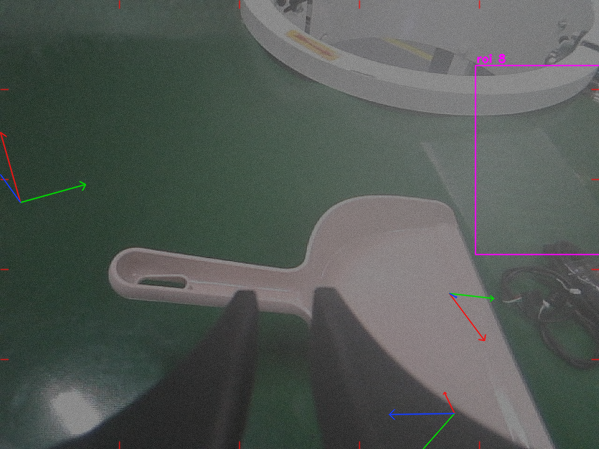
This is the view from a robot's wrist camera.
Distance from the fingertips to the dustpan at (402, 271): 295 millimetres.
